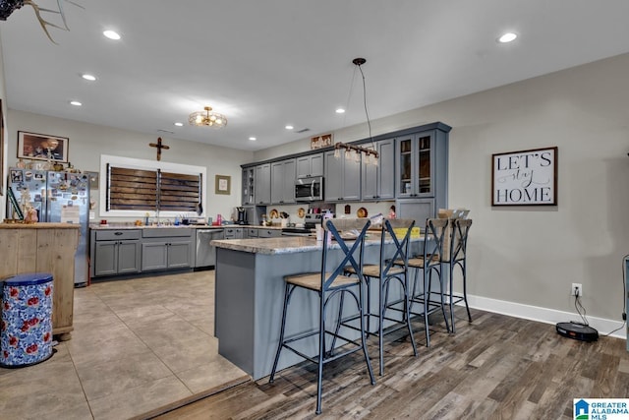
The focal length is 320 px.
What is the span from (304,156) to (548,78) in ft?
12.5

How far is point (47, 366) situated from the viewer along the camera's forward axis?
2252mm

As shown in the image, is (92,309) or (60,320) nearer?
(60,320)

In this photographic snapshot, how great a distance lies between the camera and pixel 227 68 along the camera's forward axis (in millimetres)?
3484

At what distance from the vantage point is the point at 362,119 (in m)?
5.26

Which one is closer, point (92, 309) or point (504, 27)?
point (504, 27)

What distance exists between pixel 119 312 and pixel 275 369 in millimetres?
2333

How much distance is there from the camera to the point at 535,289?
3.54 metres

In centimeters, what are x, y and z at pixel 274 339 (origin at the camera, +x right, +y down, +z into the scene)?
(-27, 89, 222)

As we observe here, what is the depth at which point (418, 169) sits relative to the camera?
14.0 ft

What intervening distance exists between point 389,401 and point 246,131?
5159 millimetres

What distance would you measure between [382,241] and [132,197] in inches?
214

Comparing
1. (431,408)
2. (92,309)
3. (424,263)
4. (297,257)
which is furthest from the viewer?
(92,309)

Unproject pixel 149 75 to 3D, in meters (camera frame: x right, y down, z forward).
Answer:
(-1.85, -1.52, 3.66)

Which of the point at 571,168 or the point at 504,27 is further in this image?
the point at 571,168

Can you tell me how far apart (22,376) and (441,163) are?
4.43 meters

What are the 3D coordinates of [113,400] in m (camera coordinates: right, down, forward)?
(-1.14, 1.08, 1.84)

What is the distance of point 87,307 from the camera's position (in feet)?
12.2

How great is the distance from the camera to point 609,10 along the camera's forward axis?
97.3 inches

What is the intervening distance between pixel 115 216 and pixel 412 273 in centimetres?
518

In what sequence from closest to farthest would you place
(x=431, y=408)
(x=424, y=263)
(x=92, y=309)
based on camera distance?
(x=431, y=408) < (x=424, y=263) < (x=92, y=309)

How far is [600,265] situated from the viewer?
3.16 m

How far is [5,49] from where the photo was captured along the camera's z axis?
3123 millimetres
